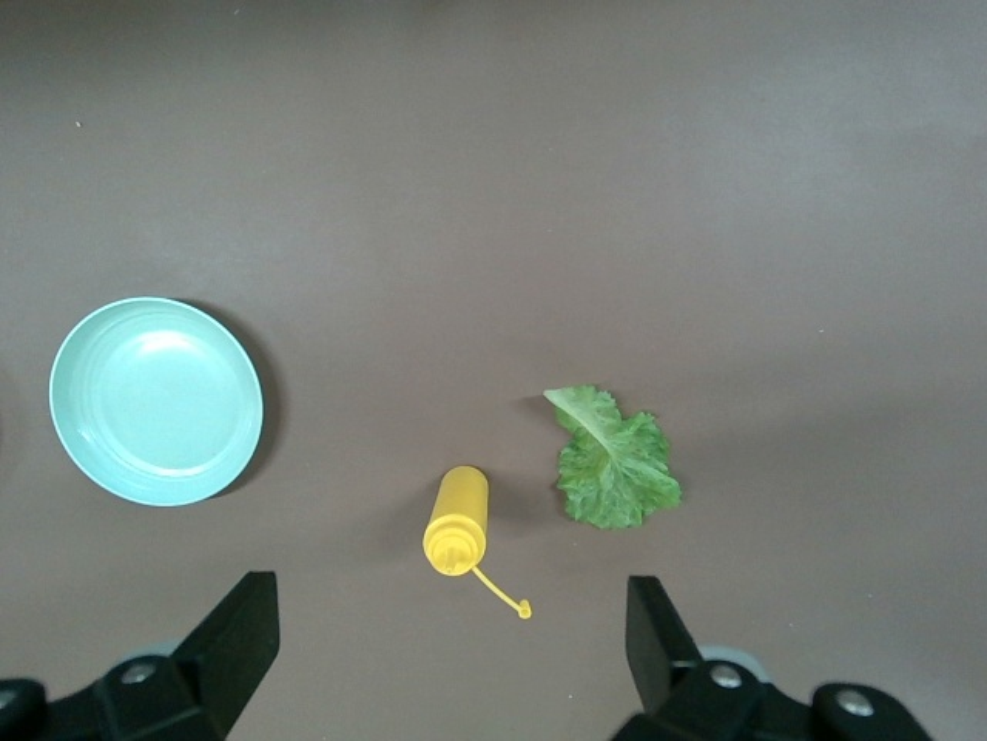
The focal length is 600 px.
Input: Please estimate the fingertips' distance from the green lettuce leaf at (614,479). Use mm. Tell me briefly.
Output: Around 428 millimetres to the green lettuce leaf at (614,479).
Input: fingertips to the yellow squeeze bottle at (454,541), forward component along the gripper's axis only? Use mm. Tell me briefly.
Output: That'd be 268 millimetres.
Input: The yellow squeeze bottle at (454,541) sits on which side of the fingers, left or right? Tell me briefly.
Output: It's left for the yellow squeeze bottle at (454,541).
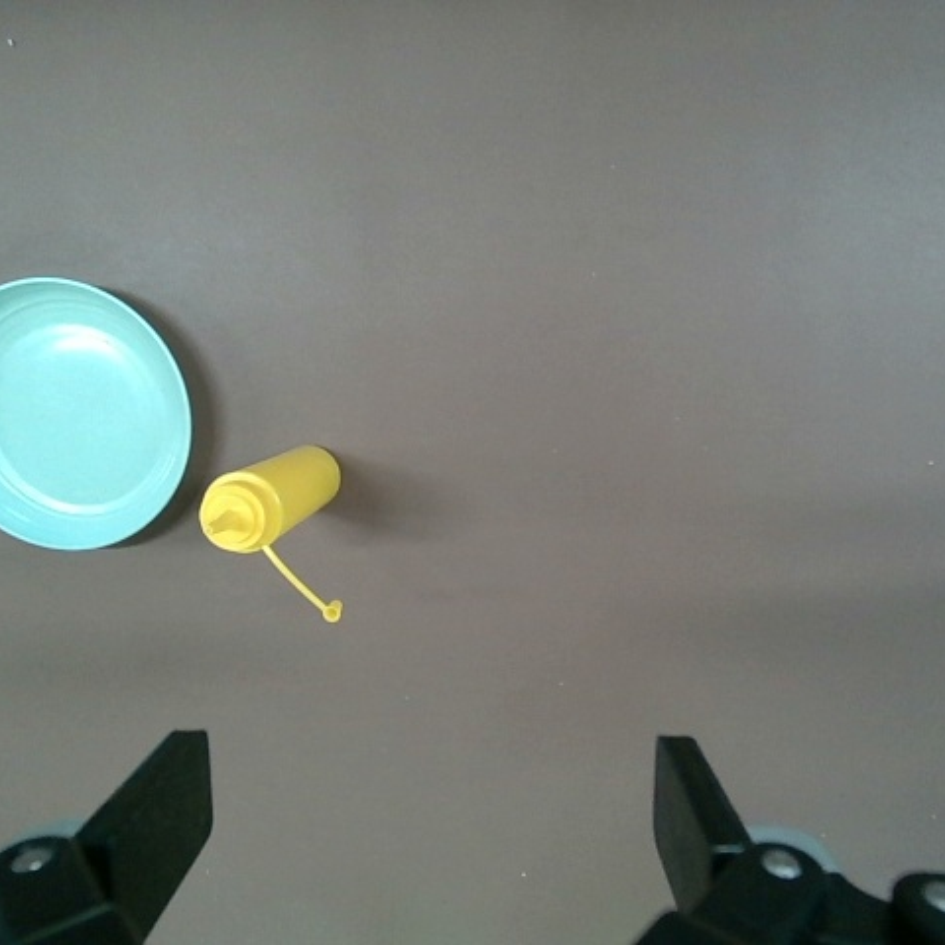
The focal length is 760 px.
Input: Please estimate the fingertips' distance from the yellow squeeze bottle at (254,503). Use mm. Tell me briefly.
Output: Around 293 millimetres to the yellow squeeze bottle at (254,503).
